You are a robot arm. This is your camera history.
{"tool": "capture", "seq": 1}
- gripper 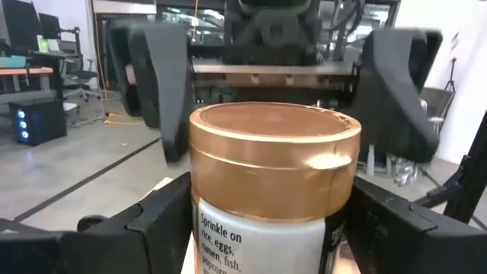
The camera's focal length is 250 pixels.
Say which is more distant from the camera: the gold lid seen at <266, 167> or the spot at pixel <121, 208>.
The spot at pixel <121, 208>.
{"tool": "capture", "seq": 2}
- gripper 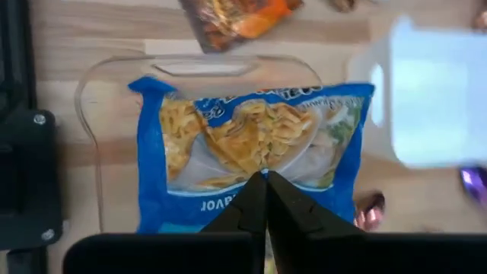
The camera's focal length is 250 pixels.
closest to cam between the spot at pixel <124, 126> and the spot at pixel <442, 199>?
The spot at pixel <124, 126>.
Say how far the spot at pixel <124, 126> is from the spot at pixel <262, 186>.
21.9 centimeters.
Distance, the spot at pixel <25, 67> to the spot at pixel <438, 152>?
42.9 centimeters.
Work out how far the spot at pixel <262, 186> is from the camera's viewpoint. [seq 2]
8.7 centimeters.
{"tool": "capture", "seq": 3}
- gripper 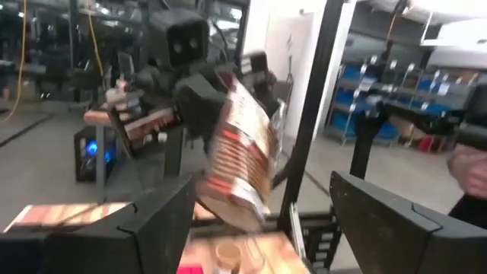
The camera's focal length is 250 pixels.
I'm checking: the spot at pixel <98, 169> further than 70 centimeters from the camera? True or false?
True.
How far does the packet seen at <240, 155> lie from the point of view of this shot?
13.9 centimeters.
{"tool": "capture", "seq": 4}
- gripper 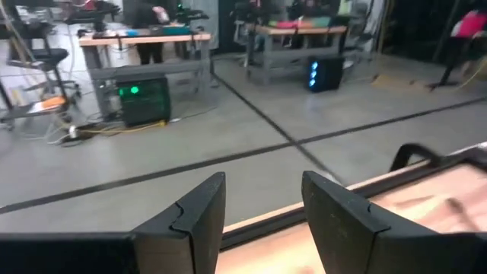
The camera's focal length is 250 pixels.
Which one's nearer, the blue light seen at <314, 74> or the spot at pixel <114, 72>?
The spot at pixel <114, 72>.
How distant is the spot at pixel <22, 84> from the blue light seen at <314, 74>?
362.4 centimeters.
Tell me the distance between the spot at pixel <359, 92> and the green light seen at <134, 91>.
313.4 centimeters.
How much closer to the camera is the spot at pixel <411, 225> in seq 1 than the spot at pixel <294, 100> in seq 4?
336.1 centimeters.
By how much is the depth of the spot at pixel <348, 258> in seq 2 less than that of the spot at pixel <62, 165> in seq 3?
245.7 centimeters.
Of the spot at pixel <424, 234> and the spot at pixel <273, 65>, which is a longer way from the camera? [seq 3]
The spot at pixel <273, 65>.
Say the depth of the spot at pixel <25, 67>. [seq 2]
23.0 centimeters.
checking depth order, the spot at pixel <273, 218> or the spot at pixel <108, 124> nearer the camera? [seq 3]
The spot at pixel <273, 218>.
